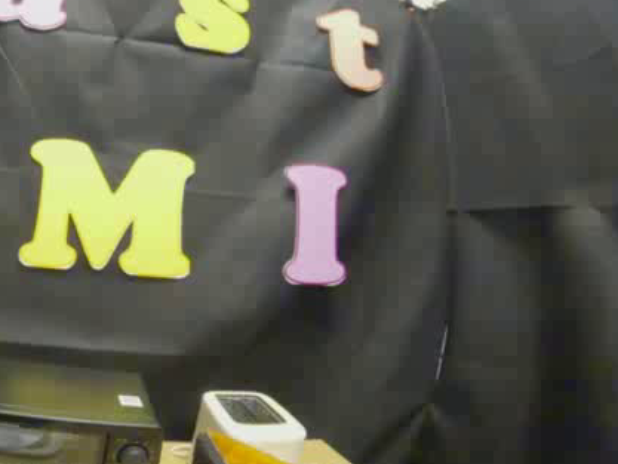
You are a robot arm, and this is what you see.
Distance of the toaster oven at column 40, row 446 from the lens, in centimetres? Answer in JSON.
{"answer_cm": 43.5}

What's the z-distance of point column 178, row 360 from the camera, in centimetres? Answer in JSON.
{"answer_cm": 91.2}

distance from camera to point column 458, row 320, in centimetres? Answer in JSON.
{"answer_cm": 120.3}

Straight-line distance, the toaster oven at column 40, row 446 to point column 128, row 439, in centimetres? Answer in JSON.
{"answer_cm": 10.3}

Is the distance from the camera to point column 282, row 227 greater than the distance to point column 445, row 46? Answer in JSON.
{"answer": false}

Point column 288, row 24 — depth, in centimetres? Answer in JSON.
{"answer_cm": 119.5}

